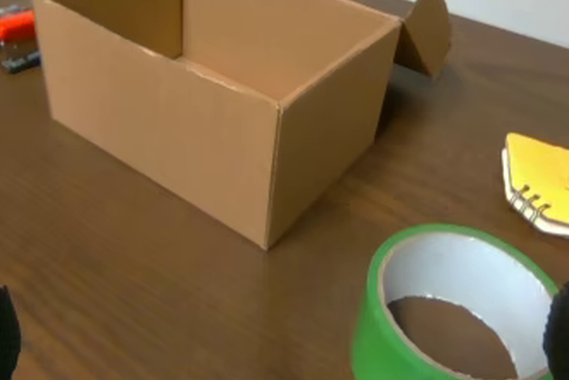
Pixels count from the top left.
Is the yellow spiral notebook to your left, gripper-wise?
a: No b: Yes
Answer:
a
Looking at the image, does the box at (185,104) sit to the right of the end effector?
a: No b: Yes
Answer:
a
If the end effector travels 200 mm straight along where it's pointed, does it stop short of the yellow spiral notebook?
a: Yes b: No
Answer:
a
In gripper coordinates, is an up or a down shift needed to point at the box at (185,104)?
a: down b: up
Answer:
a
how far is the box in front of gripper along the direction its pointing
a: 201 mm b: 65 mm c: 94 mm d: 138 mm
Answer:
a
